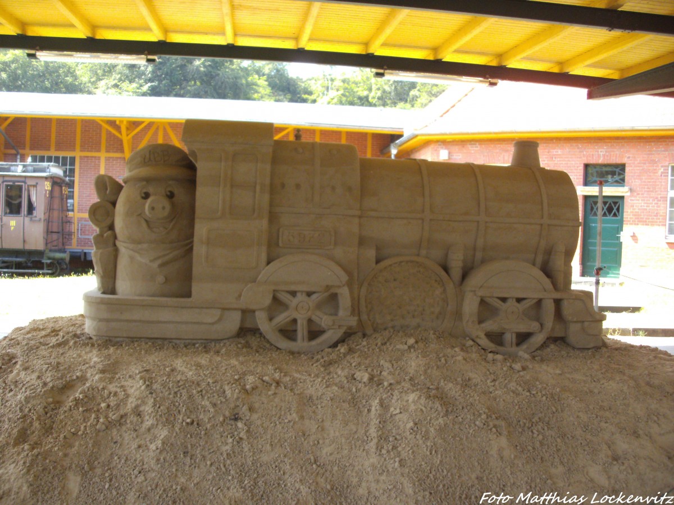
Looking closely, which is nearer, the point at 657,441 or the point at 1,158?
the point at 657,441

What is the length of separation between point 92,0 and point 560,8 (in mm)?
3972

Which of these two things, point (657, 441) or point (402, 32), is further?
point (402, 32)

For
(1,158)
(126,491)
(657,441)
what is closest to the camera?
(126,491)

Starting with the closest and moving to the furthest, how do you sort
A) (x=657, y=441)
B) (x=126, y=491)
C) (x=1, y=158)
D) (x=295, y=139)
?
1. (x=126, y=491)
2. (x=657, y=441)
3. (x=295, y=139)
4. (x=1, y=158)

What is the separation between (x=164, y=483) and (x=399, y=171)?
3230 millimetres

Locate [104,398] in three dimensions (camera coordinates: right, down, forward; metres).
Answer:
(-1.55, 0.97, 3.63)

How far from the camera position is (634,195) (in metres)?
13.1

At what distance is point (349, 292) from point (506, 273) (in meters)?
1.44

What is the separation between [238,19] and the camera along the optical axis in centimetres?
520

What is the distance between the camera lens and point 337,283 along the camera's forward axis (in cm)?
455

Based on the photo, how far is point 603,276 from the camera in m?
13.8

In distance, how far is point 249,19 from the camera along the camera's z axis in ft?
17.0

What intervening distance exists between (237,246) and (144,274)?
849 millimetres

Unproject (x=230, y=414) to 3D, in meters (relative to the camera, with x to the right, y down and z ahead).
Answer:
(-0.70, 1.06, 3.56)

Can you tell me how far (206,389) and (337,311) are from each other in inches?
54.8

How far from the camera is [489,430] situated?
3543mm

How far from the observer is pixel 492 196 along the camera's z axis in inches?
200

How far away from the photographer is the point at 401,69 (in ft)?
19.2

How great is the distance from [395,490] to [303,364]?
4.50 ft

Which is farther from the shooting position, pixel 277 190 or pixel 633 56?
pixel 633 56

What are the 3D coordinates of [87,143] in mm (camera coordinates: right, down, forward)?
(-7309, -3198, 15922)

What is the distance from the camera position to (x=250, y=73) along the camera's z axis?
39.6 m
